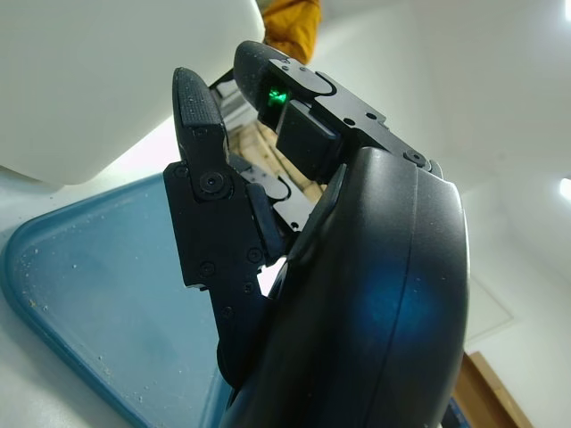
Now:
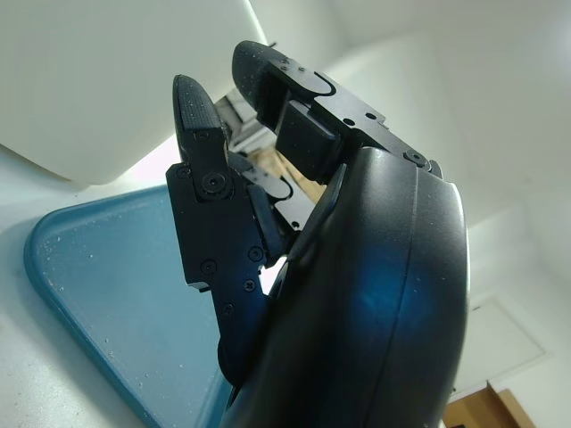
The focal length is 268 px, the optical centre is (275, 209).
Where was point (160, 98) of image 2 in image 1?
[142, 87]
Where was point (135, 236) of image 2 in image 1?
[121, 238]
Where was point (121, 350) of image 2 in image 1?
[117, 366]
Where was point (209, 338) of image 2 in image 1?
[206, 338]
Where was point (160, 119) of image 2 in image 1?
[143, 110]
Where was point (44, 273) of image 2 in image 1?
[24, 293]
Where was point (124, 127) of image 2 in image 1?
[102, 121]
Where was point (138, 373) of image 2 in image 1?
[137, 386]
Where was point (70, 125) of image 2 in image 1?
[39, 121]
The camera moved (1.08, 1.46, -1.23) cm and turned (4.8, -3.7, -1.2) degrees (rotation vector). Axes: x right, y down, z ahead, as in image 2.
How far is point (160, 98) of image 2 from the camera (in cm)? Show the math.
In image 1: (142, 87)
Lens distortion: small
Corrected for the turn = (142, 87) rotated by (-4.8, 3.7, 1.2) degrees = (169, 114)
Disparity in y = 114 - 98 = 16 px
Pixels from centre = 114 - 209 = -95 px
Depth = (focal length * move down - pixels from centre * move ahead) / disparity = (268 * 1.46 - (-95) * (-1.23)) / 16 = (391.28 - 116.85) / 16 = 274.43 / 16 = 17.2 cm
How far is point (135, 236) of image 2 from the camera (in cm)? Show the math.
In image 1: (121, 238)
Lens distortion: small
Corrected for the turn = (121, 238) rotated by (-4.8, 3.7, 1.2) degrees = (141, 257)
Disparity in y = 257 - 236 = 21 px
Pixels from centre = 257 - 209 = 48 px
Depth = (focal length * move down - pixels from centre * move ahead) / disparity = (268 * 1.46 - 48 * (-1.23)) / 21 = (391.28 - (-59.04)) / 21 = 450.32 / 21 = 21.4 cm
